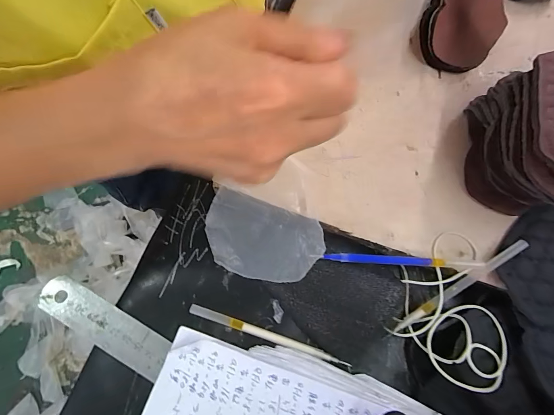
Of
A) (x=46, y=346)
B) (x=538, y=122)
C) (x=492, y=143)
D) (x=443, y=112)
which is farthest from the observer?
(x=46, y=346)

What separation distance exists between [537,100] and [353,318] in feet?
0.620

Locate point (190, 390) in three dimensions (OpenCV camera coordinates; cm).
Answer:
(-5.9, 12.4, 20.9)

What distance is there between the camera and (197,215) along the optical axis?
0.245 meters

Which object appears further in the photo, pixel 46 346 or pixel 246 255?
pixel 46 346

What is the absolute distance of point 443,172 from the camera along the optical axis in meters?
0.248

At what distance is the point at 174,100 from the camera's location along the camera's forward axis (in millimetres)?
128

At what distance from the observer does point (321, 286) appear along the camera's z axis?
0.223 m

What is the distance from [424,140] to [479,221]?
0.254 ft

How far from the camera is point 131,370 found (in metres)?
0.212

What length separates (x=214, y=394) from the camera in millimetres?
208

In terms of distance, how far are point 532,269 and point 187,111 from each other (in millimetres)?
258

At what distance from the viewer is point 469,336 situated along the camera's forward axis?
208 millimetres

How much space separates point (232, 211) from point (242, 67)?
0.414 feet

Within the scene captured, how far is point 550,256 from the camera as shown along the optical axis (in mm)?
227

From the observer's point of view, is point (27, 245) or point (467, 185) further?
point (27, 245)

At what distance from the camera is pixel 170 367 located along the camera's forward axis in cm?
21.3

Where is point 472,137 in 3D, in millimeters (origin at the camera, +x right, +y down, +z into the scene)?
(154, -55, 243)

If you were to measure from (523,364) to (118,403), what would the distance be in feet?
0.898

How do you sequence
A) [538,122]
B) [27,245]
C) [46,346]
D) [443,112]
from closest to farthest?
[538,122] → [443,112] → [46,346] → [27,245]

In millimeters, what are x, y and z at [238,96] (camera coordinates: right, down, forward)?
(-15, -44, 121)

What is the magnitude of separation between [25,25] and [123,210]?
84.7 centimetres

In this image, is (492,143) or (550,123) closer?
(550,123)
